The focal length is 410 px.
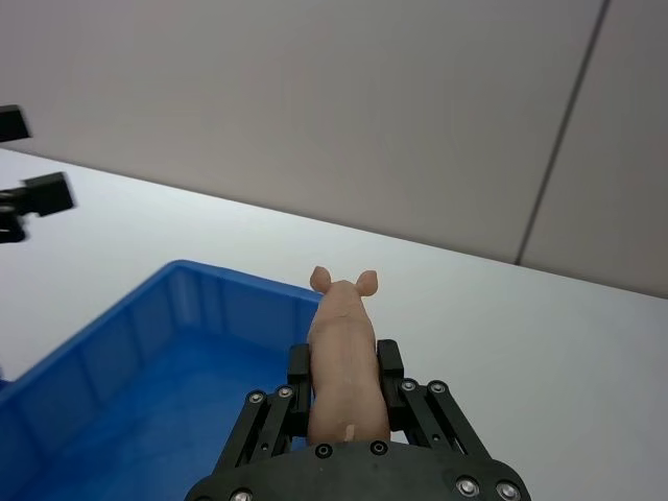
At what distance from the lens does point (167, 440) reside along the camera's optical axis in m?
0.296

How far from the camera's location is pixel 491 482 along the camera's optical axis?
0.095 meters

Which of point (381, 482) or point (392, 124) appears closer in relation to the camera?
point (381, 482)

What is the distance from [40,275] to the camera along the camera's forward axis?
0.461 metres

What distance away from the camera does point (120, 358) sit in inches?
12.61

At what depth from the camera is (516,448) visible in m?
0.313

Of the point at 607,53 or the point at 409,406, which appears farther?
the point at 607,53

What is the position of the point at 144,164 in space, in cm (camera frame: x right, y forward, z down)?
(-30.8, 66.9, -14.2)

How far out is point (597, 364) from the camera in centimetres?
38.6

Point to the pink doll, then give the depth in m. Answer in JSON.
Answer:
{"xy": [343, 350], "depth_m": 0.152}

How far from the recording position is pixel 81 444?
0.947 feet

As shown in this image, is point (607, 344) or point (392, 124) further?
point (392, 124)

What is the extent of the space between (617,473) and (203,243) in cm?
47.4

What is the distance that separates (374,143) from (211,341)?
1.015 ft

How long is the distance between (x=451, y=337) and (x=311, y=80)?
1.129 feet

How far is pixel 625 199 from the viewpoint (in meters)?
0.450

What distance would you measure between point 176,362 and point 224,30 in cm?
40.6

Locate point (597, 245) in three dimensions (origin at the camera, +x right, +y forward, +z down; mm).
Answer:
(316, 487, -6)
